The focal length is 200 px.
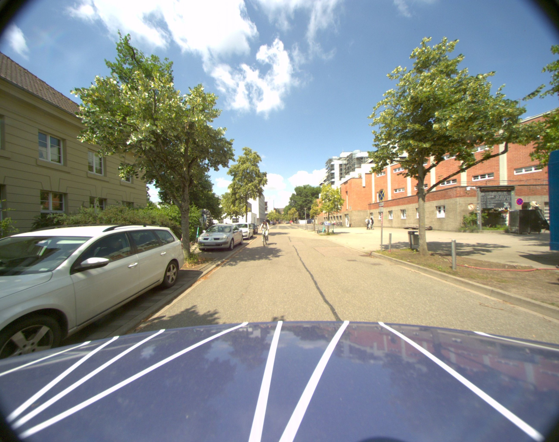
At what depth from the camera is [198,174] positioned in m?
8.50

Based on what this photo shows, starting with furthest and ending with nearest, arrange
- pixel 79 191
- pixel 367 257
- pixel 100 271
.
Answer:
pixel 79 191, pixel 367 257, pixel 100 271

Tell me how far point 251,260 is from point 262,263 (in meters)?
0.92

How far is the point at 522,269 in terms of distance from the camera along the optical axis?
5.82 meters

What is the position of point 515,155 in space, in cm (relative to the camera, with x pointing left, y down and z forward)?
(-2437, -702, 2034)

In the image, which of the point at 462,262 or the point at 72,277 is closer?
the point at 72,277

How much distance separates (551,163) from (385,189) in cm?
3107

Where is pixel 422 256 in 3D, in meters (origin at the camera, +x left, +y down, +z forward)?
(-5.22, 1.23, 7.23)

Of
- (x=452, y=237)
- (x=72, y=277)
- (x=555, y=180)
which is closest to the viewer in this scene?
(x=72, y=277)

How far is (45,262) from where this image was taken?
11.2 feet

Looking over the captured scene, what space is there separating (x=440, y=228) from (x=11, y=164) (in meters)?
30.6

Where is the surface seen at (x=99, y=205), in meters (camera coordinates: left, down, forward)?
(13.38, -1.29, 14.49)

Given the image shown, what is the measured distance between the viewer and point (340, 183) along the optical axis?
50.3 meters

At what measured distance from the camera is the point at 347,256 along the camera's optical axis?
9530 millimetres

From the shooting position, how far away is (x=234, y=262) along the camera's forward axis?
8156 mm

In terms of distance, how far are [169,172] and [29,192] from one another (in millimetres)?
9239

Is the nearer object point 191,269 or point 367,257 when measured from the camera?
point 191,269

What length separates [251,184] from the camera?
1920 centimetres

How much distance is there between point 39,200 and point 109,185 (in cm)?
441

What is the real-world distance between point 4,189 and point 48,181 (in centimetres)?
180

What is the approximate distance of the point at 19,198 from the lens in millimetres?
9316

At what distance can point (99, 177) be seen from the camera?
13425mm

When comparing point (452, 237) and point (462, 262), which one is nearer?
point (462, 262)
